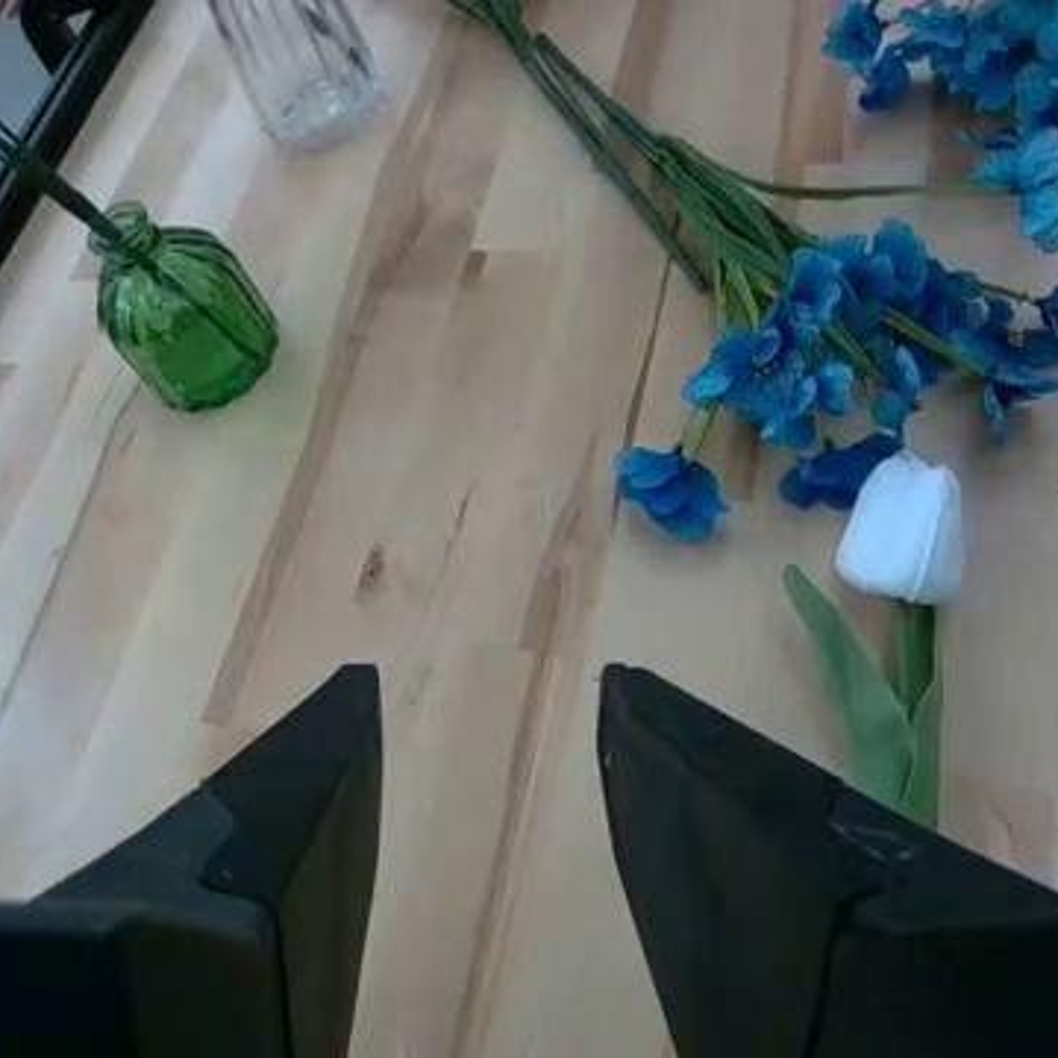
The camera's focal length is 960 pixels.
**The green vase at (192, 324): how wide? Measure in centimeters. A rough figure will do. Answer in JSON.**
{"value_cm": 6}

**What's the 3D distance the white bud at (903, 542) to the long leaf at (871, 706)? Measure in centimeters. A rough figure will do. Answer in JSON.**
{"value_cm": 5}

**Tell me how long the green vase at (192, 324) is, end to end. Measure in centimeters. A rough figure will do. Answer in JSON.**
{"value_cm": 9}

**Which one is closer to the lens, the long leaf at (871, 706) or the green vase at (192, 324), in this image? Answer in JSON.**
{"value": "long leaf"}

